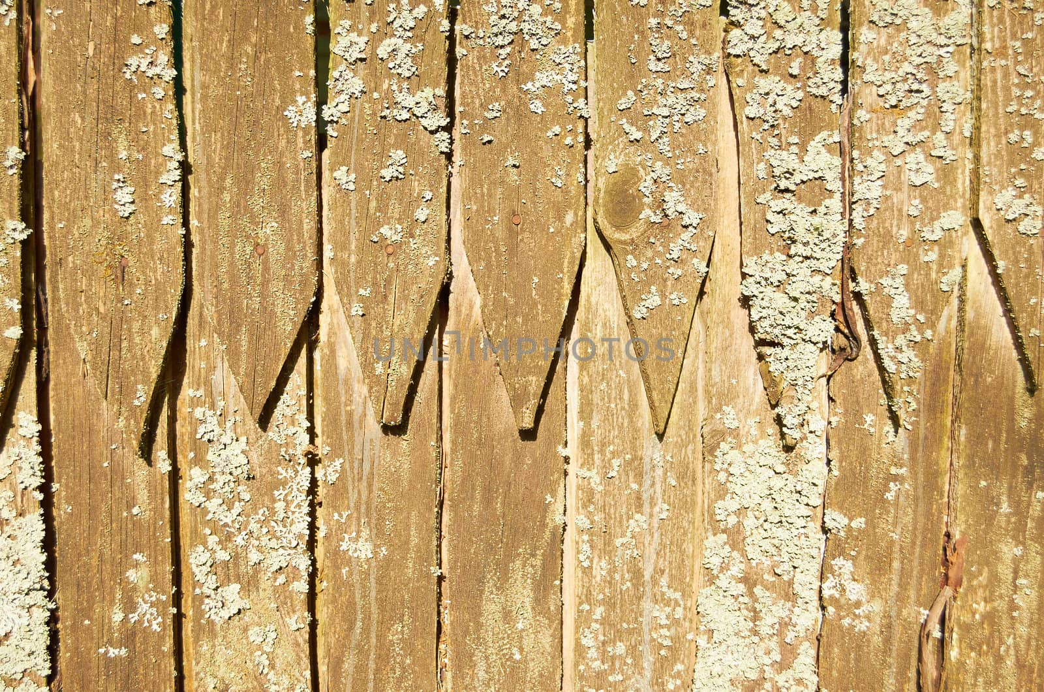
Query: What's the z-distance of the wood knot from the camera?
Result: About 46.3 cm from the camera.
Query: Where along the depth axis is the spot at [209, 298], counting from the camera?
Result: The depth is 46.5 cm.
Query: Please tell me the depth of the spot at [817, 273] as seen from the camera.
Result: The depth is 45.8 cm.
Query: Measure how far the spot at [267, 132] and the wood knot located at [621, 205] are from each other.
Result: 25.2 cm or so.
Query: How far from the camera would you say the spot at [267, 132] is?
Result: 45.7 cm, roughly.
